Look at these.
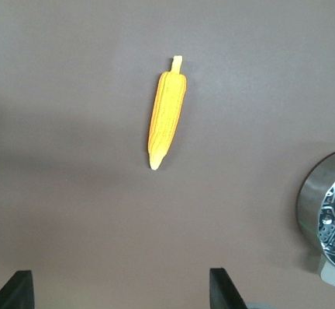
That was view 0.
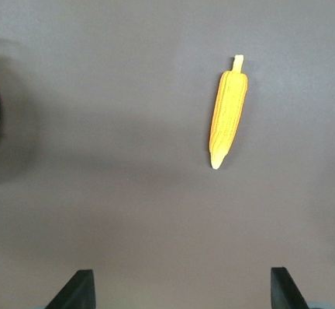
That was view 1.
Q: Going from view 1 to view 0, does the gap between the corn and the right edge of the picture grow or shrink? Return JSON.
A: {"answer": "grow"}
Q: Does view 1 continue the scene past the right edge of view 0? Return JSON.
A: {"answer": "no"}
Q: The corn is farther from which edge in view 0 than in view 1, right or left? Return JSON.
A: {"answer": "right"}
